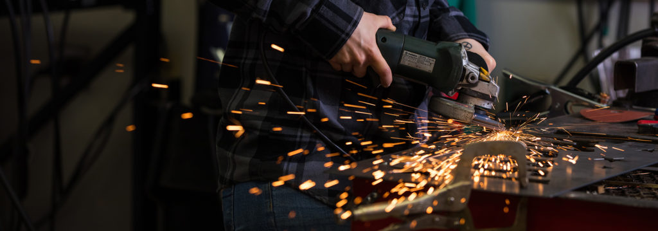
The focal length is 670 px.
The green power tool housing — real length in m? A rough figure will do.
around 0.3 m
